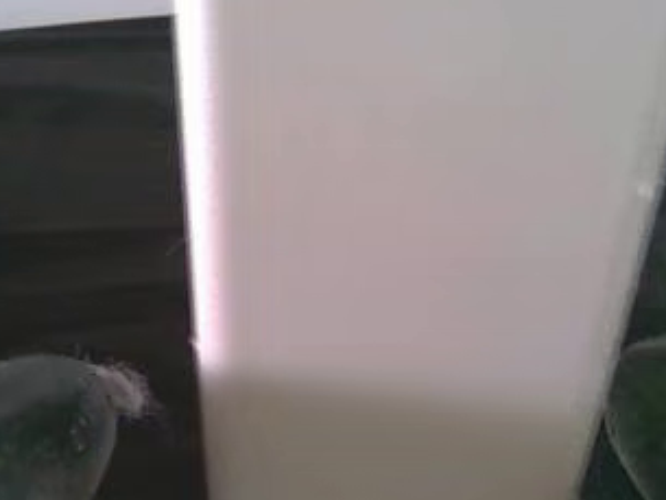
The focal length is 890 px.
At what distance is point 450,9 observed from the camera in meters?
0.064

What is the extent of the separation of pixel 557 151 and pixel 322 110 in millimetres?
18

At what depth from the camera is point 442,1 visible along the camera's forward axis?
0.210 feet

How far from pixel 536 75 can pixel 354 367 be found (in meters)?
0.029

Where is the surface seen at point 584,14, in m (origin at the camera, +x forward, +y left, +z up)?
(0.065, -0.018, 0.017)

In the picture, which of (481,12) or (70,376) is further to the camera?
(70,376)

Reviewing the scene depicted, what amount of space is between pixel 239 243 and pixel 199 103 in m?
0.012

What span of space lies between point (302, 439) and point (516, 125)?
0.035 meters

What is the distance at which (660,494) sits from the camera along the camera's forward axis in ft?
0.286

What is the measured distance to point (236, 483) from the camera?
0.283 ft

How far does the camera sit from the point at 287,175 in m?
0.071

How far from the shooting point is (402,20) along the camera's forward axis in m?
0.065

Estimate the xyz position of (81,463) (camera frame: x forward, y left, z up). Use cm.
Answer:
(8.8, 2.6, -2.2)

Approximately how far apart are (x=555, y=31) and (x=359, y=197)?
0.019 m

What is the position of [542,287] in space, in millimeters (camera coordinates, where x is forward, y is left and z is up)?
(76, -18, -3)

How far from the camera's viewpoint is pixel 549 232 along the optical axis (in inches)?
2.88

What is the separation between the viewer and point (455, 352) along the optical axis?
7.8 centimetres

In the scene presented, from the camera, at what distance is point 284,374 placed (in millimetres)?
79

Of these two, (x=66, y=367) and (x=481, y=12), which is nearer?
(x=481, y=12)

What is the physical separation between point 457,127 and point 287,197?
14 mm
